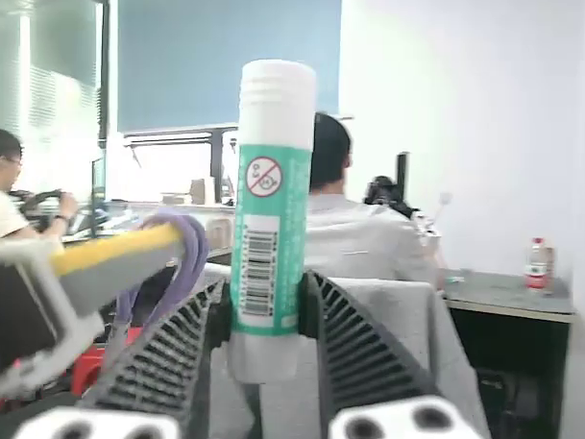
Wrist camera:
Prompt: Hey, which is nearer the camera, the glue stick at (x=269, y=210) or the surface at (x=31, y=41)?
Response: Closer: the glue stick at (x=269, y=210)

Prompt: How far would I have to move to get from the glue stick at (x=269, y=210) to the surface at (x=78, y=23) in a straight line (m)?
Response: Somewhere around 3.8 m.

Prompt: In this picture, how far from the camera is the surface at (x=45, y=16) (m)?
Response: Somewhere near 3.1 m.

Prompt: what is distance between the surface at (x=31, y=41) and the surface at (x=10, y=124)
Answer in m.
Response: My estimate is 0.6 m.

